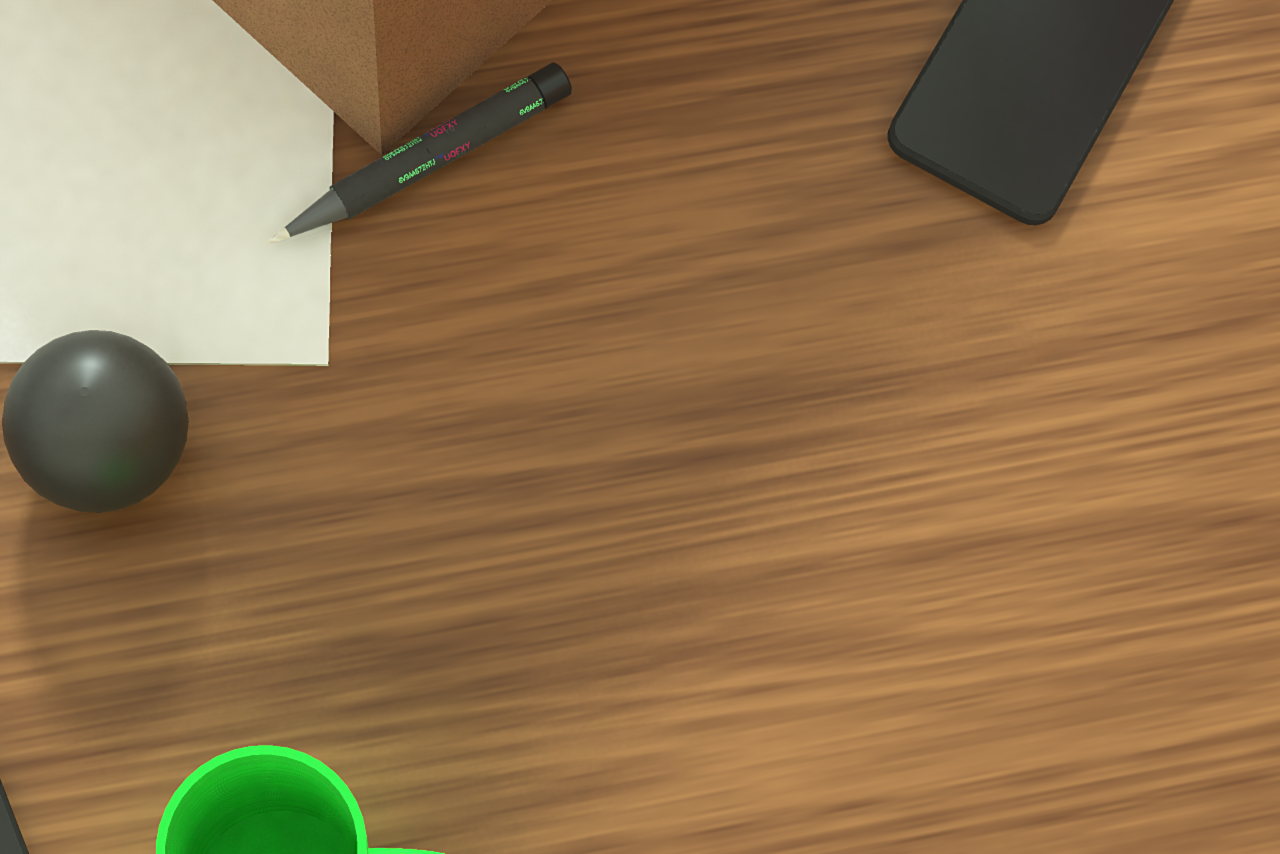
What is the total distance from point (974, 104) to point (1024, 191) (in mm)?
42

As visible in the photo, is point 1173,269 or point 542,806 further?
point 1173,269

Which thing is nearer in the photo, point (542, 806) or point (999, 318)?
point (542, 806)

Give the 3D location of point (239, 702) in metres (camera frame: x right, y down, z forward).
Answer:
(-0.147, 0.101, 0.993)

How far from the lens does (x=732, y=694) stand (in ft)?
3.300

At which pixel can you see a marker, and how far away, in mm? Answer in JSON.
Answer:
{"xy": [433, 150], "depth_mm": 1049}

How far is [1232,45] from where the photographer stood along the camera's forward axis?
110.6 centimetres

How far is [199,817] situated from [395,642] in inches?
4.55

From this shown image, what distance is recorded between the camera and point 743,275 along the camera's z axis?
1059mm

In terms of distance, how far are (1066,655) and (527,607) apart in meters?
0.204

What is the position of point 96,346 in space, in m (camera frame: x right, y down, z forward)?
(-0.195, -0.029, 0.969)

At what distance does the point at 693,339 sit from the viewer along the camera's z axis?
1049 mm

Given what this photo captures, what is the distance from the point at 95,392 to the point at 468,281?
0.536 ft

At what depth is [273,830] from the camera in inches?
38.37

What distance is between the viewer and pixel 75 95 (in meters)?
1.062

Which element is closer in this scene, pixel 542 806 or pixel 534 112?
pixel 542 806

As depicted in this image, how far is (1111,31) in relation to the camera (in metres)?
1.095

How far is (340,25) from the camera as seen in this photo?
0.984 meters
